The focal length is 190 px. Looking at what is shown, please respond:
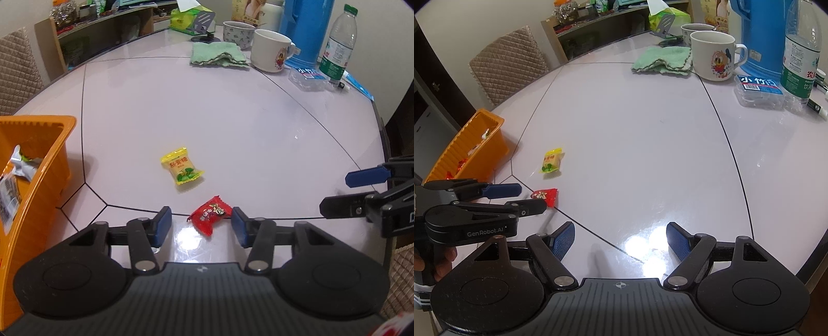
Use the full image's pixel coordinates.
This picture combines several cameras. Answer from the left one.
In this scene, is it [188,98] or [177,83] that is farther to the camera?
[177,83]

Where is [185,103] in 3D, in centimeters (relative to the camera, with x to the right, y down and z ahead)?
(-2.6, -9.3, 28.7)

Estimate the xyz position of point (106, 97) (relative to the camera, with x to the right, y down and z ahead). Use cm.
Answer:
(-16.7, -11.7, 29.4)

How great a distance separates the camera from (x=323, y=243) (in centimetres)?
7.1

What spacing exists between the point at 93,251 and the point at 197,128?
0.211m

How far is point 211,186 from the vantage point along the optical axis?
8.04 inches

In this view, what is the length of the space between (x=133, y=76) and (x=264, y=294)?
1.295ft

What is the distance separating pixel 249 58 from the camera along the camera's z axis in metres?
0.414

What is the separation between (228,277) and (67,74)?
53.0cm

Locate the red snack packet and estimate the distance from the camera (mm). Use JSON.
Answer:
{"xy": [211, 216], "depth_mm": 169}

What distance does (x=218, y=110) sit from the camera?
0.919 ft

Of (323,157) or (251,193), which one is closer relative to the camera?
(251,193)

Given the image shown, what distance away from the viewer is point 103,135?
9.41 inches

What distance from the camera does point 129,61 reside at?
0.383 m

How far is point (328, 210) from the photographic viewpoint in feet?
0.424

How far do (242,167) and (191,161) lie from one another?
0.061 metres

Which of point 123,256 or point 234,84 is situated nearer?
point 123,256

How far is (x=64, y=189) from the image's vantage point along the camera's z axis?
18.6cm
